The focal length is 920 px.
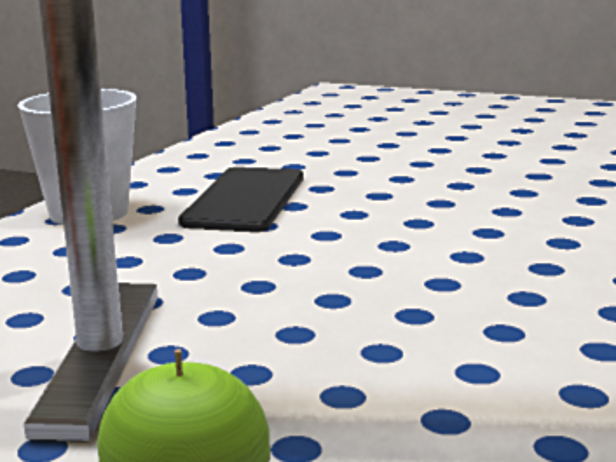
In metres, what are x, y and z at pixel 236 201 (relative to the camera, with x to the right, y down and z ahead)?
(-0.055, -0.023, 0.713)

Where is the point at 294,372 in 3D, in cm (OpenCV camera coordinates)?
(-0.7, 7.2, 47.1)

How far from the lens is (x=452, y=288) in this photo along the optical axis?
1.873 ft

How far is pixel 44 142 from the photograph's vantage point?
66.0 centimetres

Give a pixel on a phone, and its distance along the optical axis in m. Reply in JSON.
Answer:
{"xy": [243, 199], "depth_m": 0.717}

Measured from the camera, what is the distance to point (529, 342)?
0.50 m

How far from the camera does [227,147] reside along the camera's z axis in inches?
35.54

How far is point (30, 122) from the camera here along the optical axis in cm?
66.0

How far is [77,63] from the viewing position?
1.373 ft

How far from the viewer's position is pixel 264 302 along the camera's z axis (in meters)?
0.55

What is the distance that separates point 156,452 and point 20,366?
0.607 ft

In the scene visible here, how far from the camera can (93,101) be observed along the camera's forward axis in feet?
1.41

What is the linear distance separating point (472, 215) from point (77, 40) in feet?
1.22
